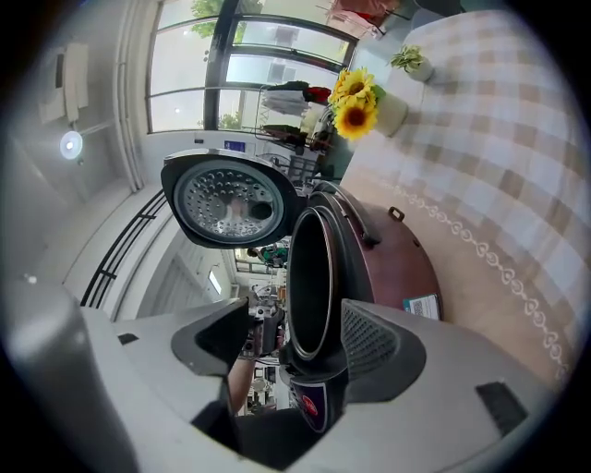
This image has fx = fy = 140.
Q1. which is deeper the spot at (317, 179) or the spot at (203, 153)
Reply in plain English.
A1. The farther one is the spot at (317, 179).

Q2. So which is further, the spot at (184, 288) or the spot at (173, 273)? Reply in plain English.
A2. The spot at (184, 288) is farther.

Q3. What depth would a depth sensor at the camera report for the spot at (180, 283)? Reply in plain English.
A3. Close to 2.17 m.

Q4. How far away from the viewer does the spot at (406, 131) sit? Reply in plain English.
A4. Its depth is about 0.21 m.

